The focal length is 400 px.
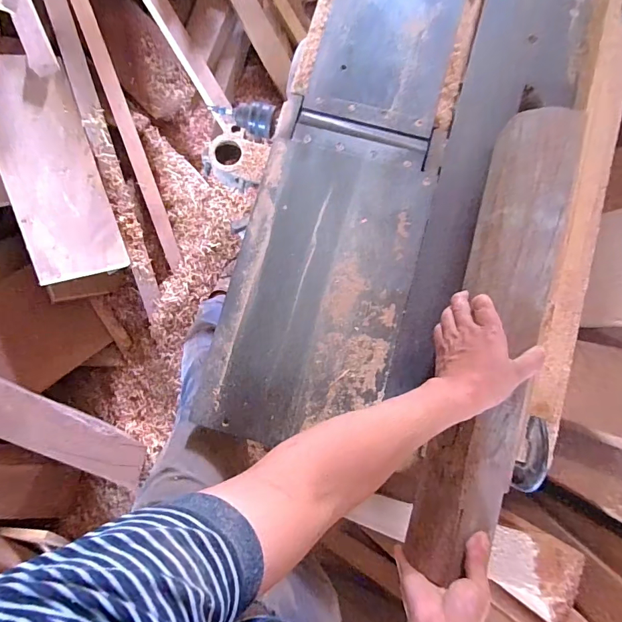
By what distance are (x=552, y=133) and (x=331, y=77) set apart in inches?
13.10

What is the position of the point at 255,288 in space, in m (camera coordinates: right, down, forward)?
(-0.086, -0.033, 0.601)

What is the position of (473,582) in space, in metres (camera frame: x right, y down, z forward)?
(0.172, 0.294, 0.440)

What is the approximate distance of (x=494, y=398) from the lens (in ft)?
1.536

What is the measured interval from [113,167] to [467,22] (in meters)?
0.842

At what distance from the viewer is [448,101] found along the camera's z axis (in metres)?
0.669

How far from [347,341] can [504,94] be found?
46.3cm

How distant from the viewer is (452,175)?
641mm

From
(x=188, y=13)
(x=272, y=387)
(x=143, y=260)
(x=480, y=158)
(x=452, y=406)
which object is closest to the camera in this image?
(x=452, y=406)

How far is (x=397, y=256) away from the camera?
0.619 m

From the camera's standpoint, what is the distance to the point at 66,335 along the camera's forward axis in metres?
1.128

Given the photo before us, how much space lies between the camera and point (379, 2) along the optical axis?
68.2 centimetres

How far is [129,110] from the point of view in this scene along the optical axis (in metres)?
1.022

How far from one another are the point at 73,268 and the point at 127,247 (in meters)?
0.155

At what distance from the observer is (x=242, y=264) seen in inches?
23.90

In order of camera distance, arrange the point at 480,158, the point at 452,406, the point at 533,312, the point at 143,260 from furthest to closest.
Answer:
the point at 143,260 > the point at 480,158 > the point at 533,312 > the point at 452,406

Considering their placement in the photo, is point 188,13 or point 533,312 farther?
point 188,13

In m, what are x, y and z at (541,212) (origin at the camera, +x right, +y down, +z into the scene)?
(0.285, -0.122, 0.531)

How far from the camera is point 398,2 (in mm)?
683

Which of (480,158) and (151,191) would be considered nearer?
(480,158)

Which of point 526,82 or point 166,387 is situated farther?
point 166,387

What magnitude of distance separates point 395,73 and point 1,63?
89.2cm

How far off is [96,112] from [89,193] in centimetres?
21.0
